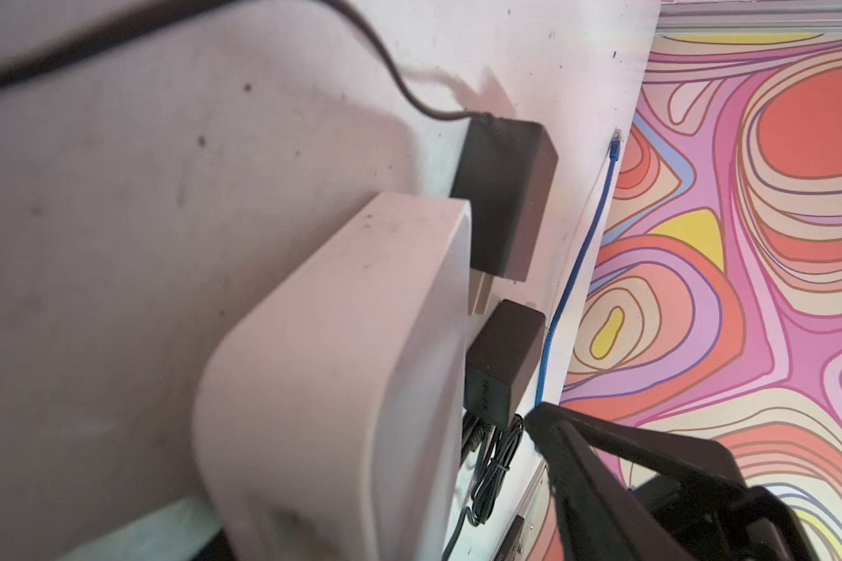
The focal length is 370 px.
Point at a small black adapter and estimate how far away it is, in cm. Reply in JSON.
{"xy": [505, 348], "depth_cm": 18.0}
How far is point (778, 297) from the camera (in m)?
0.541
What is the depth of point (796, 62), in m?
0.560
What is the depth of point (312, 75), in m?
0.069
